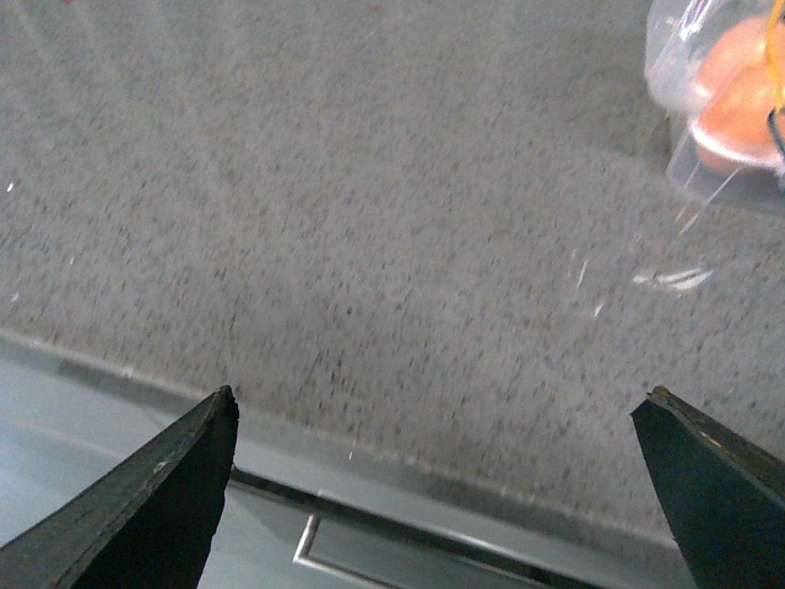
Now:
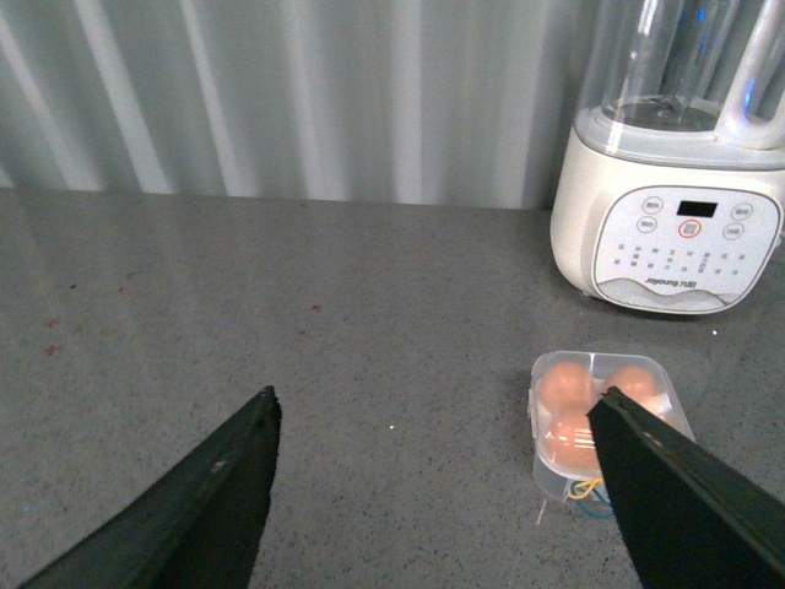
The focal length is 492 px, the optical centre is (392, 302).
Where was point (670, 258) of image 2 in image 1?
out of view
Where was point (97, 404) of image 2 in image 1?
[124, 54]
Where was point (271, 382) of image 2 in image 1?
[333, 51]
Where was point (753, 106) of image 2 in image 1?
out of view
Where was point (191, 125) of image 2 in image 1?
out of view
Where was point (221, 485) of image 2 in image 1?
on the gripper
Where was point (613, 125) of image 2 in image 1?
out of view
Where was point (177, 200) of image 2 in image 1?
out of view
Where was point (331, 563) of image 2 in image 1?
[397, 225]
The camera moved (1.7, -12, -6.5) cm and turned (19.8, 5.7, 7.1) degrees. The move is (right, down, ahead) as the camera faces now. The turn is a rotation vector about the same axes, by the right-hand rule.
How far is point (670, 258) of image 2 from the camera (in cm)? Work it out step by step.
Same point in image 1: out of view, so can't triangulate
Estimated depth ≈ 47.0 cm
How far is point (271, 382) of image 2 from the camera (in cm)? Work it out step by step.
Same point in image 1: (333, 51)
Lens distortion: small
Corrected for the turn = (333, 51) rotated by (-19.8, -5.7, -7.1) degrees = (273, 248)
Parallax in y = 248 - 382 = -134 px
Pixels from centre = 248 - 302 = -54 px
Depth = (focal length × move down - pixels from centre × move ahead) / parallax = (492 × (-12) - (-54) × (-6.5)) / (-134) = (-5904 - 351) / (-134) = -6255 / (-134) = 46.7 cm
